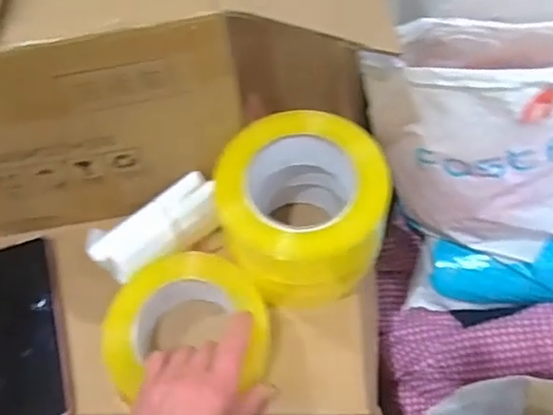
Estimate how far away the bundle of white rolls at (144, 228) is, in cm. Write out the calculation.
Edge pixels: (89, 257), (214, 184)
True size ≈ 12.2 cm
Size in the image = sqrt((214 - 89)^2 + (257 - 184)^2) = 145 px
Focal length ≈ 610 px
Depth = focal length * true size / size in the image = 610 * 12.2 / 145 = 51.3 cm
